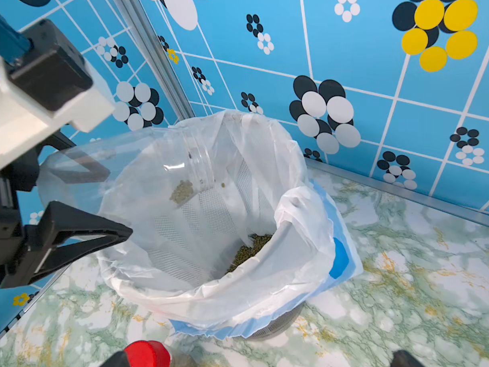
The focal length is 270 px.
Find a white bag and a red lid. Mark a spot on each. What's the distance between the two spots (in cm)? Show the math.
White bag: pixel (244, 169), depth ≈ 40.0 cm
Red lid: pixel (148, 355), depth ≈ 34.8 cm
Difference across the image ≈ 26.5 cm
Depth difference = 40.0 - 34.8 = 5.2 cm
Distance = √(difference across the image² + depth difference²) = √(26.5² + 5.2²) = 27.0 cm
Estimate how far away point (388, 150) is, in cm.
52.3
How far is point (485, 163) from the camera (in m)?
0.434
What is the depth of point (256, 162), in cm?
37.9
